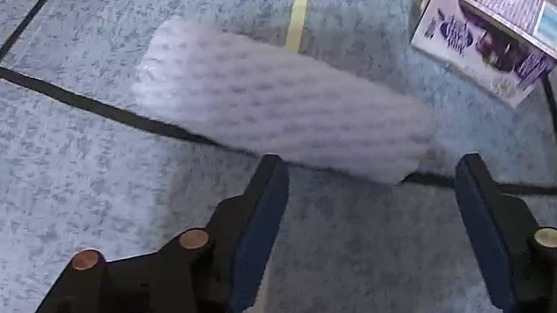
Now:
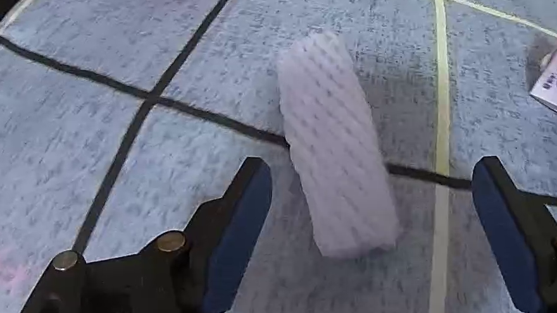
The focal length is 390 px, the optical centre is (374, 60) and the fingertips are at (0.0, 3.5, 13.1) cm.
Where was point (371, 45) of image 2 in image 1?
out of view
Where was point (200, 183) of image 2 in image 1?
[18, 157]
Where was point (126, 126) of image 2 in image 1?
out of view
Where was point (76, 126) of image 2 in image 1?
out of view
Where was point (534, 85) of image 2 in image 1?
[414, 33]
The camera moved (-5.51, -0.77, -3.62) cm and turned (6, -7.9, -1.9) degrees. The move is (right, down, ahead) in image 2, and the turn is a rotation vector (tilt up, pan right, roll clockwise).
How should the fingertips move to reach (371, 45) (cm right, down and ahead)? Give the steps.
Match in image 1: out of view, so can't triangulate
Estimated depth ≈ 25.1 cm
Right of the camera = (x − centre x) × depth ÷ focal length = (371 − 374) × 25.1 ÷ 390 = -0.2 cm
Down from the camera = (y − centre y) × depth ÷ focal length = (45 − 60) × 25.1 ÷ 390 = -1.0 cm
From the fingertips = (right, down, depth) − fingertips = (-0.2, -1.0, 25.1) − (0.0, 3.5, 13.1) = (-0.2, -4.5, 12.0) cm
Between the fingers? no
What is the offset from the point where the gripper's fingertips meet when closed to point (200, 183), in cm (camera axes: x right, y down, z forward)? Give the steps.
Match in image 1: (18, 157)
Lens distortion: too large to triangulate
Estimated depth ≈ 15.8 cm
Right of the camera ≈ -7.9 cm
Down from the camera ≈ 5.6 cm
From the fingertips = (right, down, depth) − fingertips = (-7.9, 5.6, 15.8) − (0.0, 3.5, 13.1) = (-7.9, 2.1, 2.7) cm
Between the fingers? no
